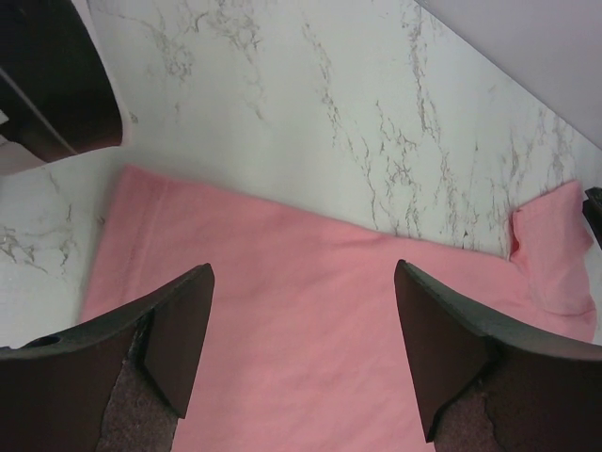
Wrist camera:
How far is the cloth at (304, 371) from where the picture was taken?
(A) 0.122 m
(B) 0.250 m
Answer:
(B) 0.250 m
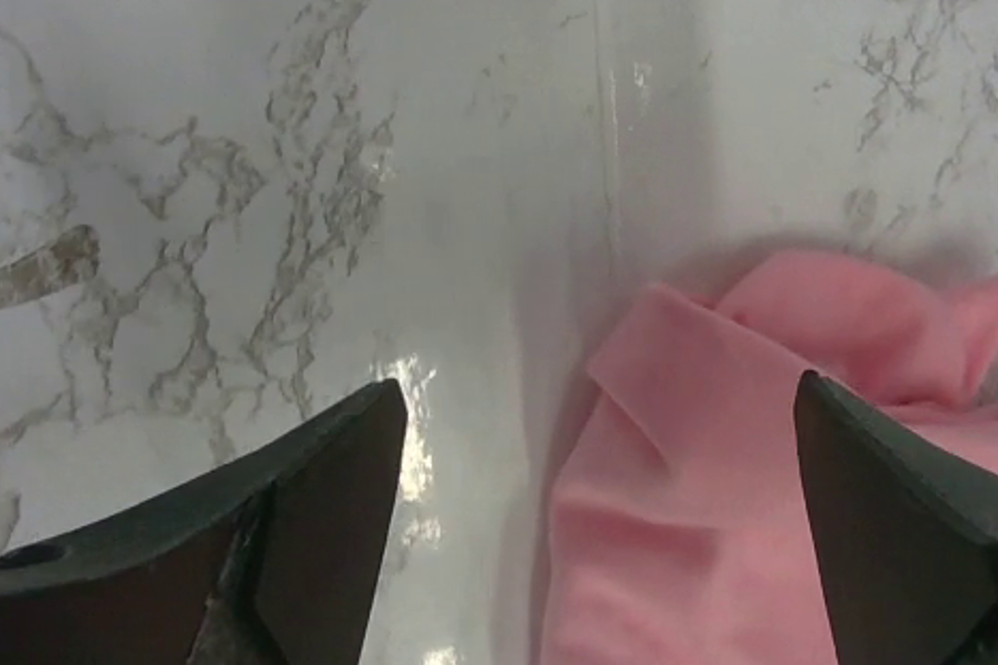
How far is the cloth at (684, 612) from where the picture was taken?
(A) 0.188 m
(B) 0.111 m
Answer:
(A) 0.188 m
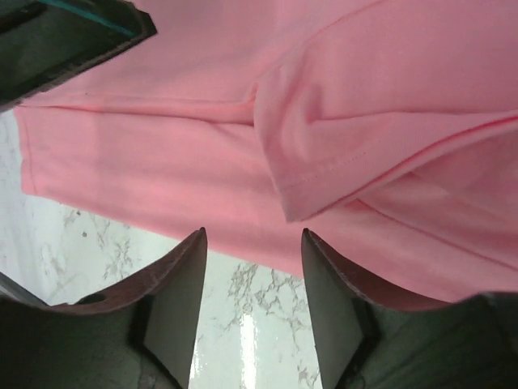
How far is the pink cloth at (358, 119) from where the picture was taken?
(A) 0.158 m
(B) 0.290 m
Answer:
(A) 0.158 m
